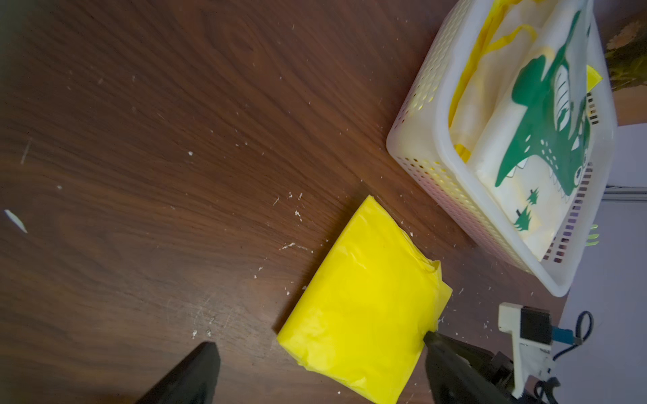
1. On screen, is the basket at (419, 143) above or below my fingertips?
In the photo, the basket at (419, 143) is above the fingertips.
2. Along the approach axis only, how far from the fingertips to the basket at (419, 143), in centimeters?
Something like 14.4cm.
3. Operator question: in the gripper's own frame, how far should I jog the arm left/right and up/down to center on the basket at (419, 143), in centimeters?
The gripper should go 8.5cm to the right and 5.1cm up.
